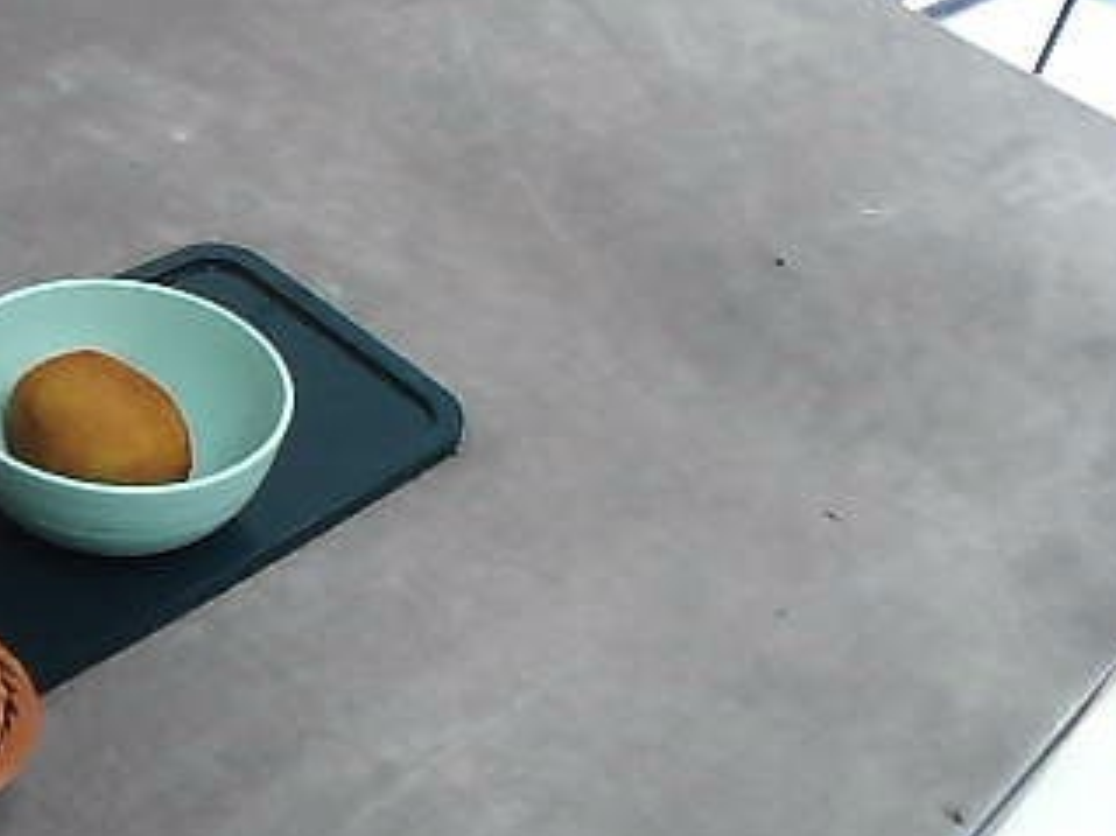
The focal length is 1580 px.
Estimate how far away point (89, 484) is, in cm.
53.1
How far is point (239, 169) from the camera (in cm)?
77.5
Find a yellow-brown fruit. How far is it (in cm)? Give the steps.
Pixel: (99, 418)
Edges: (5, 418), (183, 418)
Size in the image = 183 - 5 = 178 px
True size ≈ 6.2 cm
Depth = focal length × true size / size in the image = 1580 × 6.2 / 178 = 55.0 cm
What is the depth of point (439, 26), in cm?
92.5
